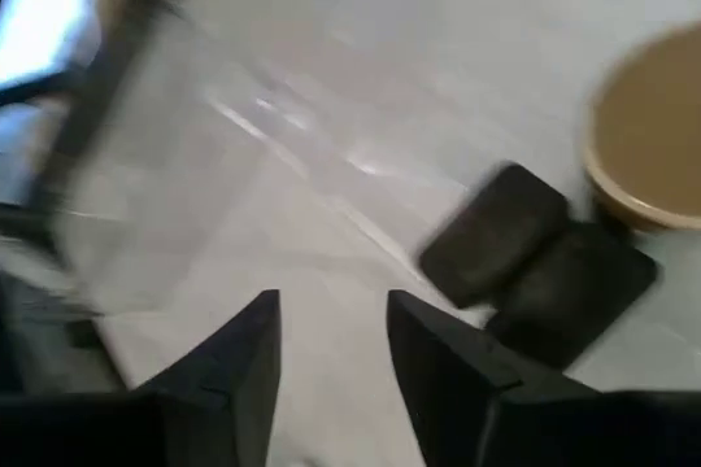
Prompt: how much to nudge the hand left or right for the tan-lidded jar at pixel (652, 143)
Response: 8.5 centimetres to the right.

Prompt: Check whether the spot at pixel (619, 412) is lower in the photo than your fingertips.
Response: Yes.

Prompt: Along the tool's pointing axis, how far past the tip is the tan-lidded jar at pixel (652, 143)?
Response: Roughly 1.8 centimetres.

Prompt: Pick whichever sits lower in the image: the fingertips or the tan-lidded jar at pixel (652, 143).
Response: The fingertips.

